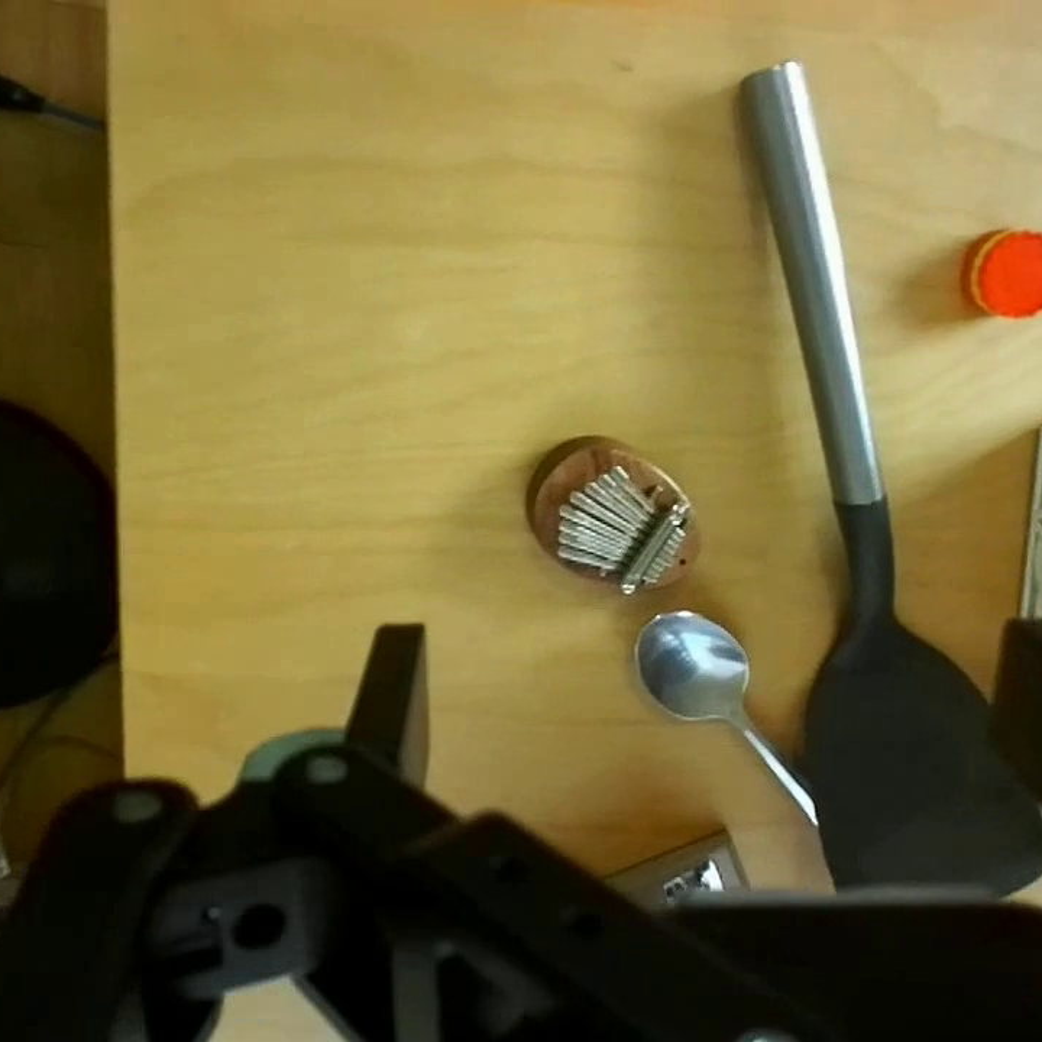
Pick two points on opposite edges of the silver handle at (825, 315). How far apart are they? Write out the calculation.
True size ≈ 16.4 cm
Edges: (768, 69), (869, 503)
Apparent size = √((869 − 768)² + (503 − 69)²) = 446 px
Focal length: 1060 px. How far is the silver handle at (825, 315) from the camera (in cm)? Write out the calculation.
Distance from the camera = focal length × true size ÷ apparent size = 1060 × 16.4 ÷ 446 = 39.0 cm
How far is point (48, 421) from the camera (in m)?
1.12
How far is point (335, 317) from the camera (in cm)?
38.8
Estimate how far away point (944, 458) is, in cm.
42.7
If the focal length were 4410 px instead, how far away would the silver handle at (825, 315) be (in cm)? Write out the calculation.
Distance from the camera = focal length × true size ÷ apparent size = 4410 × 16.4 ÷ 446 = 162.2 cm
